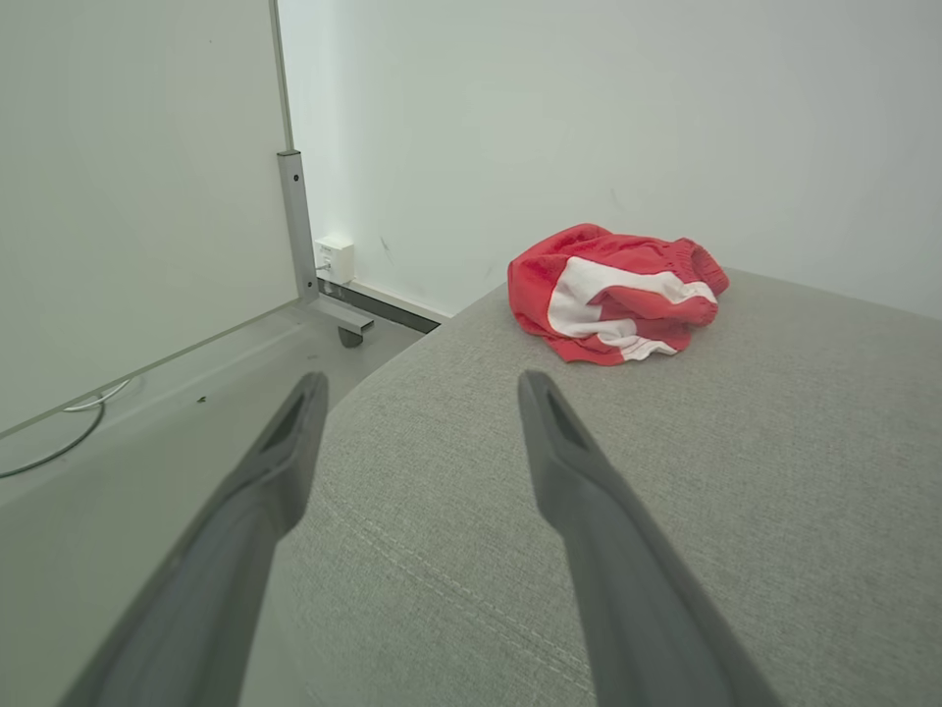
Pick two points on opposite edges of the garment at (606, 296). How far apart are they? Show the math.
Real size ≈ 16.0 cm
Edge pixels: (507, 281), (717, 313)
Apparent size = √((717 - 507)² + (313 - 281)²) = 212 px
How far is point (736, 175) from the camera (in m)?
0.611
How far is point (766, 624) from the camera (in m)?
0.202
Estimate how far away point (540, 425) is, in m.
0.096
